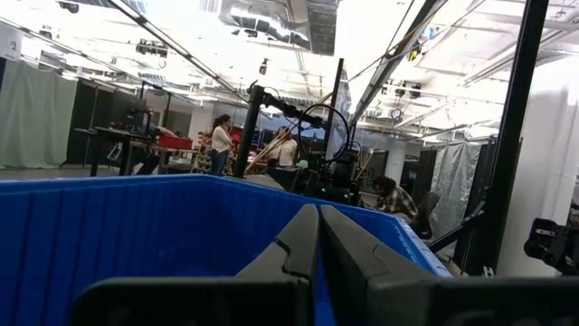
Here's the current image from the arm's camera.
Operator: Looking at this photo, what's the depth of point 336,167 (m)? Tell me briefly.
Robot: Point 336,167 appears at a camera distance of 0.724 m.
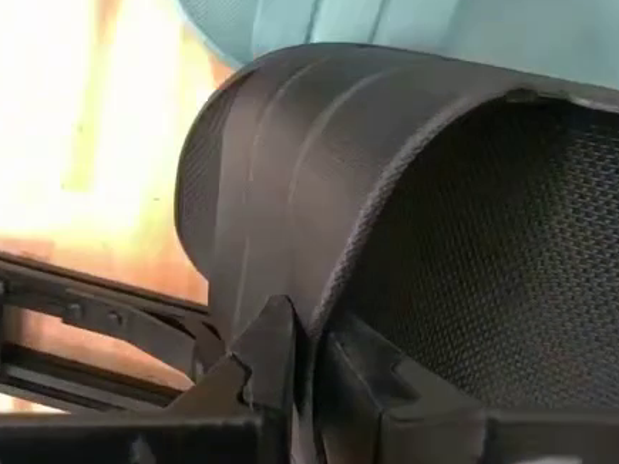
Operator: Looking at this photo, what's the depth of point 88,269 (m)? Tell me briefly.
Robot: Point 88,269 appears at a camera distance of 0.266 m.
